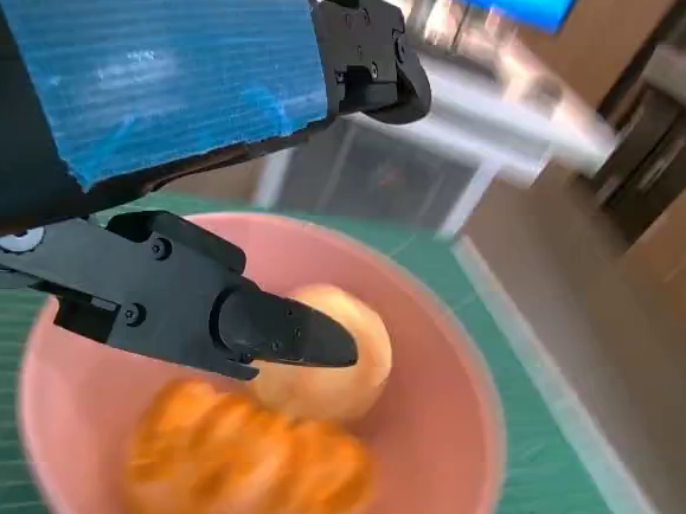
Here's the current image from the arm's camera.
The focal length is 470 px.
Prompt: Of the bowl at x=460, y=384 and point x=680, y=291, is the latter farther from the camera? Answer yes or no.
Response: Yes.

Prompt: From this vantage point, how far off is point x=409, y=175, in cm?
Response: 114.7 cm.

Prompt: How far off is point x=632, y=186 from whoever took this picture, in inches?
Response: 103.9 in.

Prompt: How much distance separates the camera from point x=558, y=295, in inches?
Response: 79.8 in.

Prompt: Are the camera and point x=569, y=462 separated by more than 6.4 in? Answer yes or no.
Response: Yes.

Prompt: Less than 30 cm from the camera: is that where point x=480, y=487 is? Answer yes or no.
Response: Yes.

